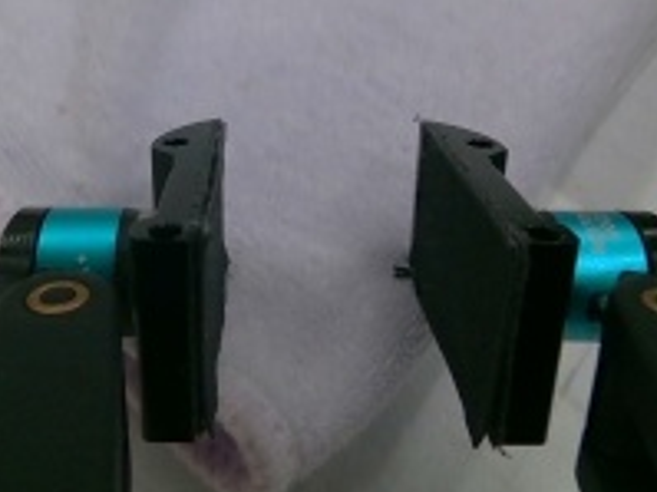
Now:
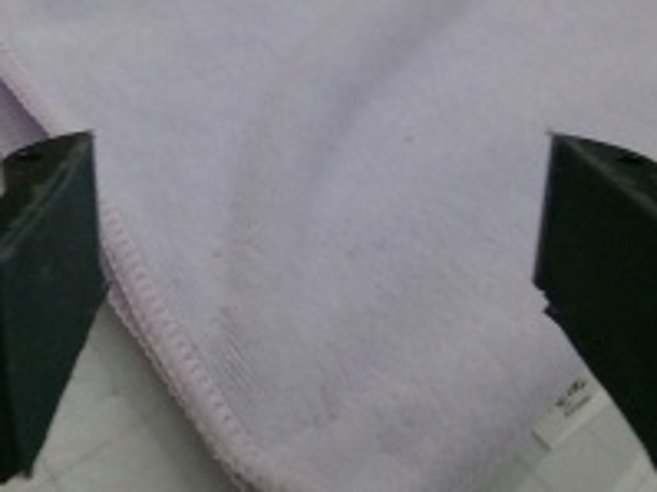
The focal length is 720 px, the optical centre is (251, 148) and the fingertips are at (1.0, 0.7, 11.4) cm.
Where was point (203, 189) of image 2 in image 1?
[42, 25]
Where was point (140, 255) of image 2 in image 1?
out of view
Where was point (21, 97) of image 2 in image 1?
out of view
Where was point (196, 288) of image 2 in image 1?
[37, 159]
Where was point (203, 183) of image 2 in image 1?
[41, 16]
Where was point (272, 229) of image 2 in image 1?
[131, 73]
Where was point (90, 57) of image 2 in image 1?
out of view
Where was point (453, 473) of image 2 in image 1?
[378, 360]
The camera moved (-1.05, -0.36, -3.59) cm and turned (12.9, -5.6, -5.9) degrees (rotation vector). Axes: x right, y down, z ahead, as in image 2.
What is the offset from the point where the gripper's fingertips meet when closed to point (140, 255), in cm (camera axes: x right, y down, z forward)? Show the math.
Match in image 1: out of view, so can't triangulate
Estimated depth ≈ 15.5 cm
Right of the camera = (x - centre x) * depth / focal length = (140 - 251) * 15.5 / 720 = -2.4 cm
Down from the camera = (y - centre y) * depth / focal length = (255 - 148) * 15.5 / 720 = 2.3 cm
Offset = (right, down, depth) - fingertips = (-2.4, 2.3, 15.5) - (1.0, 0.7, 11.4) = (-3.4, 1.6, 4.1) cm
Between the fingers? no
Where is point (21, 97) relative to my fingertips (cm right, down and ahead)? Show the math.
Match in image 1: out of view, so can't triangulate
Estimated depth ≈ 17.9 cm
Right of the camera = (x - centre x) * depth / focal length = (21 - 251) * 17.9 / 720 = -5.7 cm
Down from the camera = (y - centre y) * depth / focal length = (97 - 148) * 17.9 / 720 = -1.3 cm
Offset = (right, down, depth) - fingertips = (-5.7, -1.3, 17.9) - (1.0, 0.7, 11.4) = (-6.7, -2.0, 6.5) cm
Between the fingers? no
